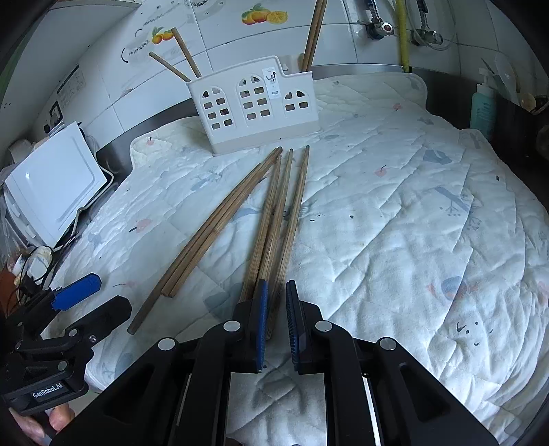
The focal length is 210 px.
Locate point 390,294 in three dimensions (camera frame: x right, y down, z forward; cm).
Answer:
(7.1, 3.7, 11.0)

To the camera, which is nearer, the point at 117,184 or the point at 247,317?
the point at 247,317

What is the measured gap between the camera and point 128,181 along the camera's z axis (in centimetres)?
41.7

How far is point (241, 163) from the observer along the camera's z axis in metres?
0.286

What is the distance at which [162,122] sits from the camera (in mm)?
440

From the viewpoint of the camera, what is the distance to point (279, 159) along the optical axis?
263 millimetres

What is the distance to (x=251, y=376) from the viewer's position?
0.313 ft

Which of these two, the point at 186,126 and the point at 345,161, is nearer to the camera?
the point at 345,161

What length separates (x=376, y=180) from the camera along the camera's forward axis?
18.8cm

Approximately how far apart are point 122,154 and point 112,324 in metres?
0.631

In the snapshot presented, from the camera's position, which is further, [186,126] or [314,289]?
[186,126]

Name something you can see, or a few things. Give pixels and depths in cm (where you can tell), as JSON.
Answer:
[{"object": "white utensil holder", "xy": [254, 106], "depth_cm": 28.0}, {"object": "white appliance", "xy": [51, 192]}, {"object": "teal bottle", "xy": [482, 106]}]

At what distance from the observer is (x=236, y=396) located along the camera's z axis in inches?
3.46

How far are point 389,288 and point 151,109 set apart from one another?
0.630 metres

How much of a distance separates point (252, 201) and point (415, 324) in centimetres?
17.6

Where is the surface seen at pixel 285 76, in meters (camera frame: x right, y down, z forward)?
(0.017, -0.231, 0.249)

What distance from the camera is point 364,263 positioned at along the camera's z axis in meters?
0.131

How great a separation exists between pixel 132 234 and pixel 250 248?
0.178 m
